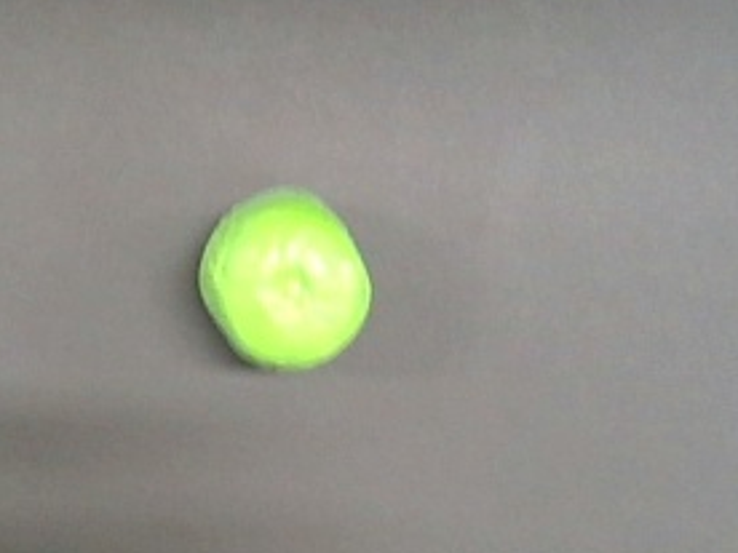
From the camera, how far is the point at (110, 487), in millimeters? Approximately 460 mm.
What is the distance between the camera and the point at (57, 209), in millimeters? It's 445 mm away.
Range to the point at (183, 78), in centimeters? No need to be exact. Looks like 45 cm.
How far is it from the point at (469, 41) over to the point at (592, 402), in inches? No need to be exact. Around 7 in.
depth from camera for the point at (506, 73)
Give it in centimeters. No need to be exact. It's about 47 cm away.
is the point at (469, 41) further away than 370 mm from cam yep
